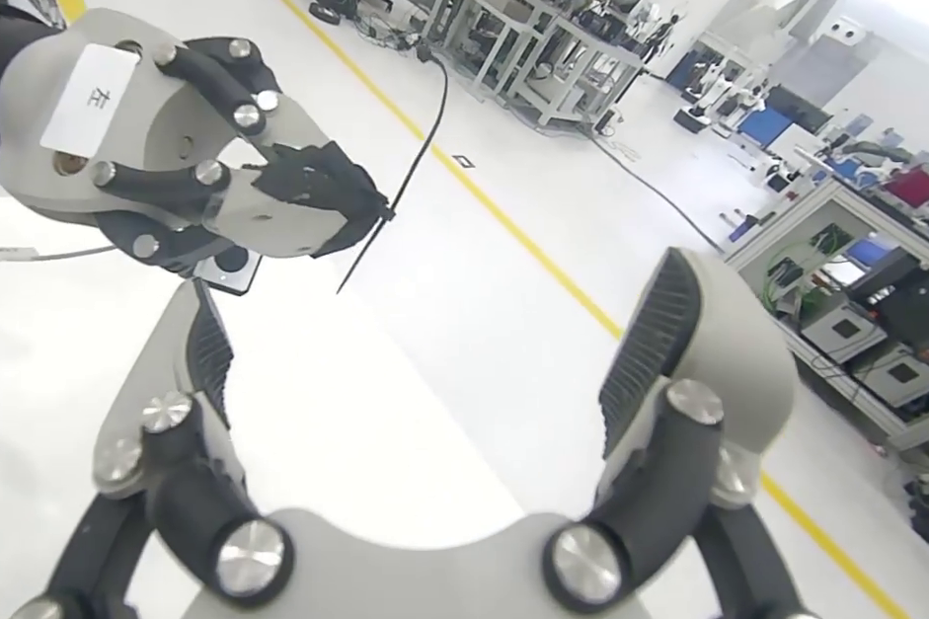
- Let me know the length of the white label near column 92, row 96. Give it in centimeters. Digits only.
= 3.8
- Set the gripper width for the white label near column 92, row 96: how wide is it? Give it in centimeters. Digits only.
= 1.7
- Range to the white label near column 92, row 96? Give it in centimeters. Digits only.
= 14.3
